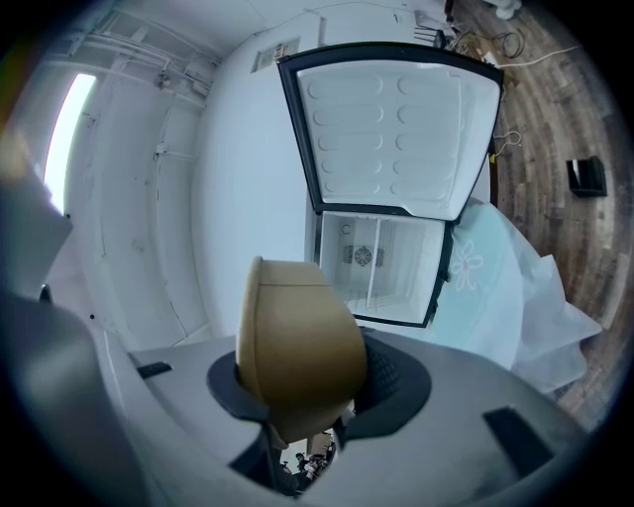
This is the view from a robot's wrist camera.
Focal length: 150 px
**Give the pixel coordinates of any container.**
(298, 338)

**Locate the fridge with one point.**
(381, 260)

